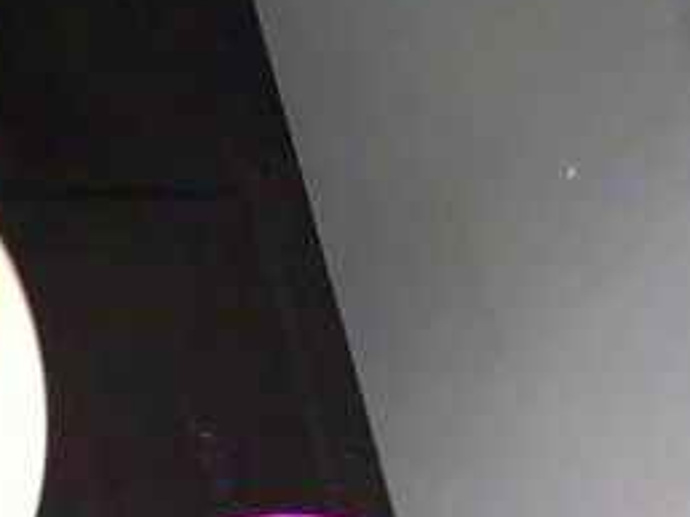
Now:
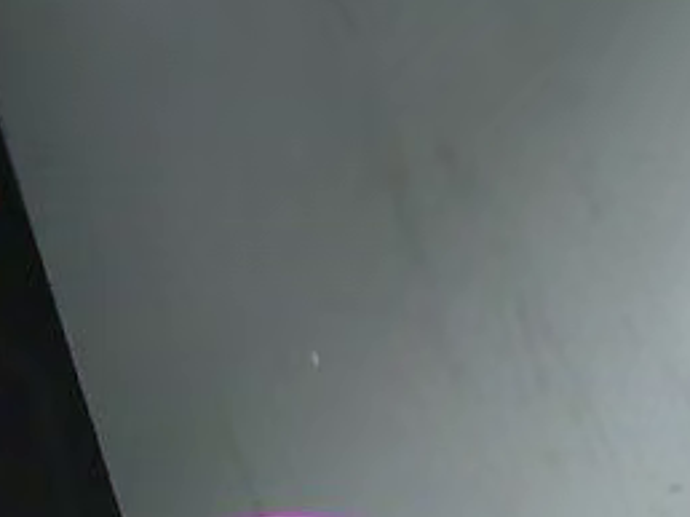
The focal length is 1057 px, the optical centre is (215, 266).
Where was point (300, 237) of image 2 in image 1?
[558, 33]
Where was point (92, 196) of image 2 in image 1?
out of view
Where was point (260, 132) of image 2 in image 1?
out of view
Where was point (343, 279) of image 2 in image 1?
[606, 83]
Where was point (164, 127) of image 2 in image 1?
out of view
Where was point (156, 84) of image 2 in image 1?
out of view
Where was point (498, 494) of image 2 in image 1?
out of view
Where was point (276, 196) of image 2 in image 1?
out of view
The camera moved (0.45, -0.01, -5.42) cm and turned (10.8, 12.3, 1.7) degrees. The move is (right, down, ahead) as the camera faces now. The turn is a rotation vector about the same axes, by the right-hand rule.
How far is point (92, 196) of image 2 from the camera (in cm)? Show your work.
In image 1: out of view, so can't triangulate
Depth by eye ≈ 90.1 cm
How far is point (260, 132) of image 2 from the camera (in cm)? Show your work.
In image 1: out of view, so can't triangulate
Depth by eye ≈ 84.5 cm
